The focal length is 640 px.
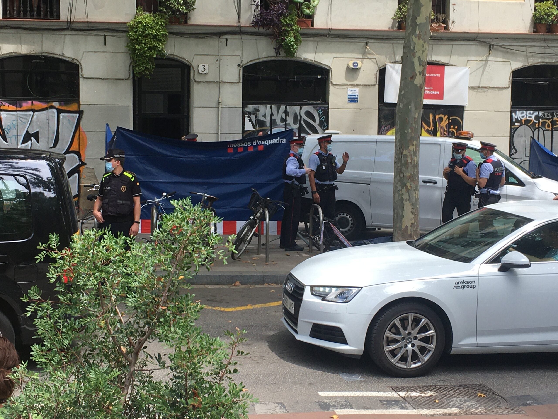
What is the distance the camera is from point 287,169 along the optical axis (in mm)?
10617

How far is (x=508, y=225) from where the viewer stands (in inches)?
233

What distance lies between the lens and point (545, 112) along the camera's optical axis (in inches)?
671

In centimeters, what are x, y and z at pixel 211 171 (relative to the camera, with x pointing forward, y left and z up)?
(1095, 116, 66)

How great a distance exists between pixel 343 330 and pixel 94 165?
1140cm

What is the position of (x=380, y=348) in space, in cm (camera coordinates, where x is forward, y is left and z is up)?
(541, -86, -118)

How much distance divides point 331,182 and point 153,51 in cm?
615

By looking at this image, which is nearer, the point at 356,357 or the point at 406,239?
the point at 356,357

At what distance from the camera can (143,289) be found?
2736 millimetres

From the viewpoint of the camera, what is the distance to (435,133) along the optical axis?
1661cm

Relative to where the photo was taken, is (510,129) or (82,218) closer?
(82,218)

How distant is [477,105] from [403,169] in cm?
782

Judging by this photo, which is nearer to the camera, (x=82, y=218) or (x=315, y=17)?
(x=82, y=218)

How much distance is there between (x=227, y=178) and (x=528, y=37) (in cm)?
995

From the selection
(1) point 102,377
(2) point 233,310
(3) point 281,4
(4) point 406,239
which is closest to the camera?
(1) point 102,377

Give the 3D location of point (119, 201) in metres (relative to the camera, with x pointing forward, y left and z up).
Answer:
(7.91, 1.98, 0.10)

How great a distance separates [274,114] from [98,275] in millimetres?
13654

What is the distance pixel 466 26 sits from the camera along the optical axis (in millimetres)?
16344

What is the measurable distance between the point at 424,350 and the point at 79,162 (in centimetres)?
1189

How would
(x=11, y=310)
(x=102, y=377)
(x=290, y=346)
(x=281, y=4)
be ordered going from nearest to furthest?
(x=102, y=377) → (x=11, y=310) → (x=290, y=346) → (x=281, y=4)

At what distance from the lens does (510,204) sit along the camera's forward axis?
6590 millimetres

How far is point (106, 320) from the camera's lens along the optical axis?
2797mm

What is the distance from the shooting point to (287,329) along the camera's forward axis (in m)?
6.60
